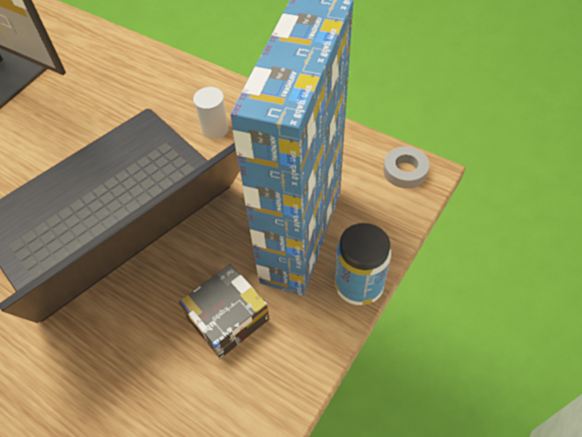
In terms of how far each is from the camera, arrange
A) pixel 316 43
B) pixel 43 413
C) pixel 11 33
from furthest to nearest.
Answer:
pixel 11 33 → pixel 43 413 → pixel 316 43

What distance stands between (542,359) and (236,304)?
1089 mm

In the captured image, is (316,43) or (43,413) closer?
(316,43)

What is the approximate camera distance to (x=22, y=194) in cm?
77.4

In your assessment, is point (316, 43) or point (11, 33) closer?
point (316, 43)

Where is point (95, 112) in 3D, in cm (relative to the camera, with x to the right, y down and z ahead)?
(-32.0, -17.4, 88.0)

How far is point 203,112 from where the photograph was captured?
0.790 meters

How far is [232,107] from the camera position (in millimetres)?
873

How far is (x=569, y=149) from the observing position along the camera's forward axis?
180.7 centimetres

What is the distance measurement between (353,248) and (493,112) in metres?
1.504

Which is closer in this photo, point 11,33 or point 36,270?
point 36,270

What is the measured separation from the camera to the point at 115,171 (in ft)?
2.598

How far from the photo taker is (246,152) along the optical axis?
0.482 meters

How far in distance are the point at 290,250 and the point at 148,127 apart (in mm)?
371

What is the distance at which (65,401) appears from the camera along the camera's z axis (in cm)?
61.6

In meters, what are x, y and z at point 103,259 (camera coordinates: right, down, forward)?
(-0.210, 0.046, 0.601)

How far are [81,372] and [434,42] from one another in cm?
189.7

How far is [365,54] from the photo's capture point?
210.8 centimetres

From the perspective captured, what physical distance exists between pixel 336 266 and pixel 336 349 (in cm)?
9.7

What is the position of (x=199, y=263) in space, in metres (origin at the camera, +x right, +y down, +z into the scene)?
(-0.120, 0.060, 0.713)

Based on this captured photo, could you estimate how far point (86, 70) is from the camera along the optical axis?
3.081ft

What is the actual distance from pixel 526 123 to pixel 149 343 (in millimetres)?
1623

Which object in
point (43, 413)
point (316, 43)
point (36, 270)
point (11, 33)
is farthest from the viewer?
point (11, 33)
